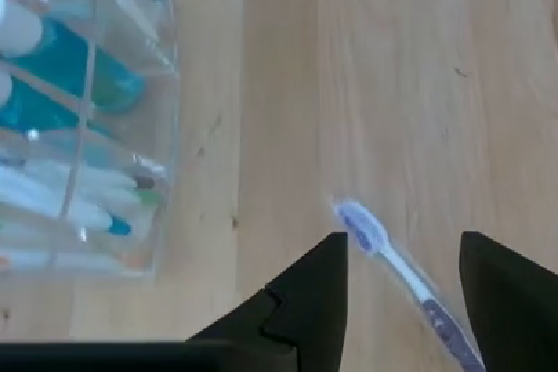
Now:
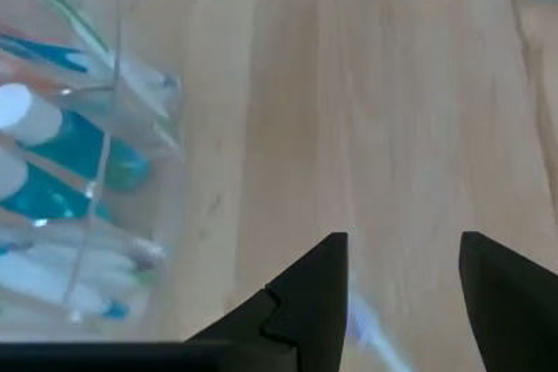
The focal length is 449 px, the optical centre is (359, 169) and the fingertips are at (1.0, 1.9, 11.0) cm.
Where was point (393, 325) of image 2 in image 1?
[403, 231]
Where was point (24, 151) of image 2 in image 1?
[7, 64]
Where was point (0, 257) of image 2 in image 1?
out of view
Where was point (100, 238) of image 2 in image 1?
[96, 155]
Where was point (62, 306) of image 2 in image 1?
[63, 223]
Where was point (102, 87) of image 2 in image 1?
out of view
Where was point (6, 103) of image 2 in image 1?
out of view
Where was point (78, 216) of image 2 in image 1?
[69, 131]
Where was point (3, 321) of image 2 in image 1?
[4, 237]
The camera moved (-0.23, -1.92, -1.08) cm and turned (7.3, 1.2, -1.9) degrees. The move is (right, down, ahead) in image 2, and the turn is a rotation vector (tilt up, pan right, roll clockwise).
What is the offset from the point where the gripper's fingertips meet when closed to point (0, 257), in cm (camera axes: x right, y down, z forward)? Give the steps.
Match in image 1: out of view, so can't triangulate
Depth ≈ 19.2 cm
Right of the camera ≈ -15.6 cm
Down from the camera ≈ 3.9 cm
Offset = (right, down, depth) - fingertips = (-15.6, 3.9, 19.2) - (1.0, 1.9, 11.0) = (-16.6, 2.0, 8.2) cm
Between the fingers? no
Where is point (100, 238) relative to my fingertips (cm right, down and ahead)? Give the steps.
Match in image 1: (96, 155)
Lens distortion: small
Without the rotation = (96, 155) rotated by (-7.3, -1.2, 1.9) degrees = (82, 203)
Parallax in y = 203 - 238 = -35 px
Pixels from centre = 203 - 169 = 34 px
Depth = (focal length · move down - pixels from centre · move ahead) / parallax = (449 · (-1.92) - 34 · (-1.08)) / (-35) = (-862.08 - (-36.72)) / (-35) = -825.36 / (-35) = 23.6 cm
Right of the camera ≈ -13.8 cm
Down from the camera ≈ 3.7 cm
Offset = (right, down, depth) - fingertips = (-13.8, 3.7, 23.6) - (1.0, 1.9, 11.0) = (-14.8, 1.8, 12.6) cm
Between the fingers? no
